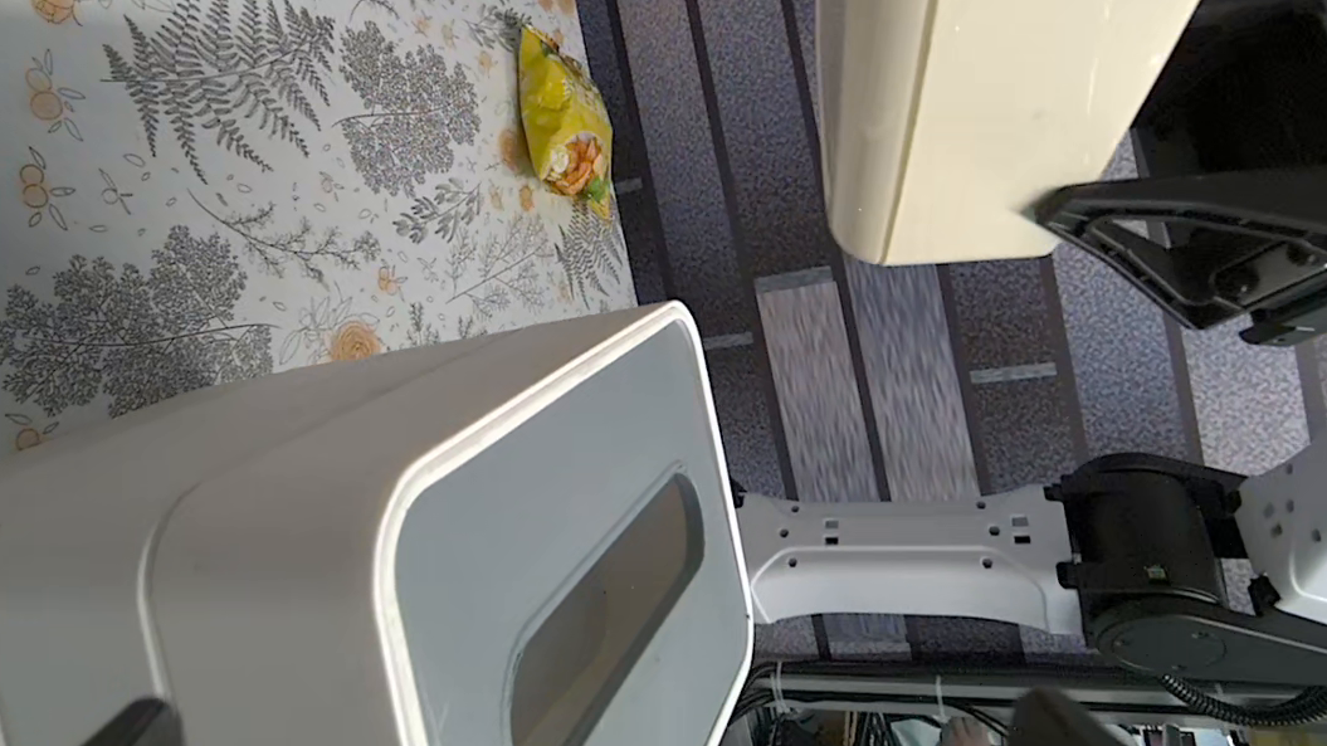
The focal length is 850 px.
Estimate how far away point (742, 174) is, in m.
0.846
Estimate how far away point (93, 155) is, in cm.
36.4
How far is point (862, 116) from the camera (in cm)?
22.5
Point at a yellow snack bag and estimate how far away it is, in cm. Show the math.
Position in the image: (567, 131)
Edges: (556, 41), (575, 197)
Size in pixels = sqrt((575 - 556)**2 + (197 - 41)**2) = 157 px
Real size ~ 12.0 cm
Distance = focal length * real size / size in pixels = 850 * 12.0 / 157 = 65.0 cm
